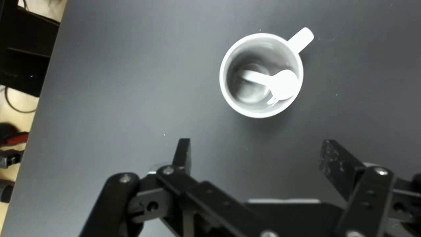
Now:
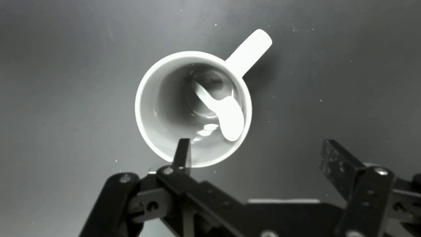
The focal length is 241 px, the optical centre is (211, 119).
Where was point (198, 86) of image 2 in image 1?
[248, 71]
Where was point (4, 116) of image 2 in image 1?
[73, 87]
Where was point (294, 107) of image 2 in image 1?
[316, 98]
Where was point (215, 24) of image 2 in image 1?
[259, 29]
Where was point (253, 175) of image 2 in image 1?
[278, 153]
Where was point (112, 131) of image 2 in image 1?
[164, 108]
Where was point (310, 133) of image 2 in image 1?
[327, 121]
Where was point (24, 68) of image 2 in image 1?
[98, 50]
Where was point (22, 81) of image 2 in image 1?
[95, 60]
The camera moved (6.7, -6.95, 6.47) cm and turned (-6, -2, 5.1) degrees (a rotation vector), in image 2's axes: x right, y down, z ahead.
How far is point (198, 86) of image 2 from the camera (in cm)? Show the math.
Match in image 1: (248, 71)
Lens distortion: small
With the camera's turn undone = (248, 71) rotated by (6, 2, -5.1) degrees = (252, 40)
Shift in x = 252 − 198 = 54 px
Pixels from centre = 252 − 211 = 41 px
Depth = (focal length × move right − pixels from centre × move ahead) / shift = (241 × 6.7 − 41 × 6.47) / 54 = (1614.7 − 265.27) / 54 = 1349.43 / 54 = 25.0 cm
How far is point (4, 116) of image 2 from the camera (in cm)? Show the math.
Match in image 1: (73, 87)
Lens distortion: small
With the camera's turn undone = (73, 87) rotated by (6, 2, -5.1) degrees = (78, 74)
Shift in x = 78 − 4 = 74 px
Pixels from centre = 78 − 211 = -133 px
Depth = (focal length × move right − pixels from centre × move ahead) / shift = (241 × 6.7 − (-133) × 6.47) / 74 = (1614.7 − (-860.51)) / 74 = 2475.21 / 74 = 33.4 cm
